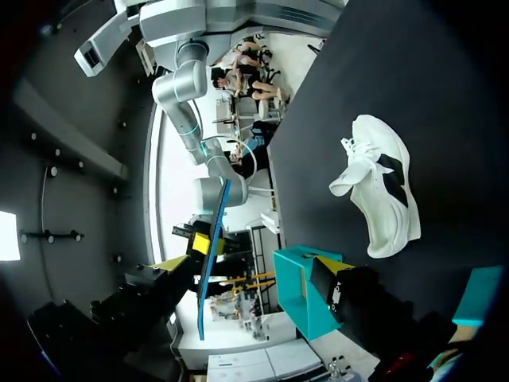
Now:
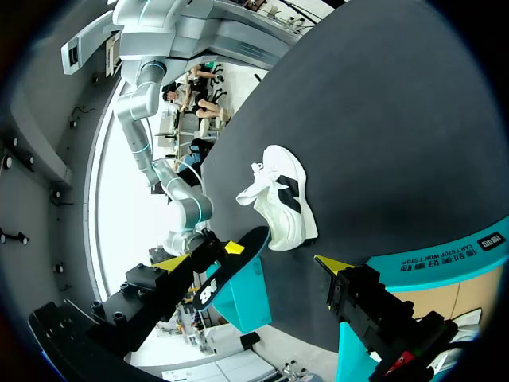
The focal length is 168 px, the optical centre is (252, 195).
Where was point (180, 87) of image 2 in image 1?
[229, 72]
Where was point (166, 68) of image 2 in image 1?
[208, 46]
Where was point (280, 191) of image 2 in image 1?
[385, 176]
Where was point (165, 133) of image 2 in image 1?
[223, 119]
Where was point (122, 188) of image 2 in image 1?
[184, 176]
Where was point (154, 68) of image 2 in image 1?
[194, 48]
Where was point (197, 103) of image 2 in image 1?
[251, 86]
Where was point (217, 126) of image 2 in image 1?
[277, 106]
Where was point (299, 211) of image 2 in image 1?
[406, 204]
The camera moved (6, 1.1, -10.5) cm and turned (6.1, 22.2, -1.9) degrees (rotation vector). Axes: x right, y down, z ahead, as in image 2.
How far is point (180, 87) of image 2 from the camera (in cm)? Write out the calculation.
In image 1: (229, 72)
Lens distortion: too large to triangulate
Depth by eye ≈ 255.8 cm
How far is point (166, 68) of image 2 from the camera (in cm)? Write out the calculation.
In image 1: (208, 46)
Lens distortion: too large to triangulate
Depth by eye ≈ 55.1 cm
